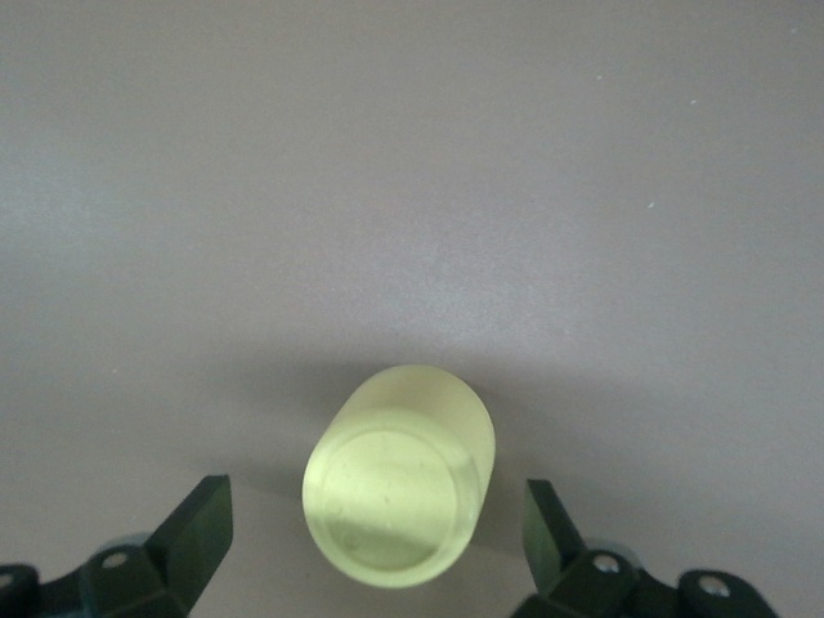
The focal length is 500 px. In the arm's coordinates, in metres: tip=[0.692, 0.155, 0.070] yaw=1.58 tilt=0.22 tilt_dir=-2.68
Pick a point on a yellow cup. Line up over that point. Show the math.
Yellow cup: at (395, 477)
Where the gripper would land: (382, 492)
Offset right in the image ≈ 0.006 m
Offset up in the image ≈ 0.009 m
Image right, in the arm's axes = (cos(yaw), sin(yaw)) = (cos(1.58), sin(1.58)) = (-0.009, 1.000)
Image up, in the arm's axes = (-sin(yaw), cos(yaw)) = (-1.000, -0.009)
Move = offset right * image right + offset up * image up = 0.006 * (-0.009, 1.000) + 0.009 * (-1.000, -0.009) = (-0.009, 0.006) m
New position = tip + move = (0.692, 0.155) + (-0.009, 0.006) = (0.683, 0.161) m
Length of the move = sqrt((-0.009)^2 + 0.006^2) = 0.011 m
Lined up before the move (within 0.02 m)? 0.011 < 0.02, so yes
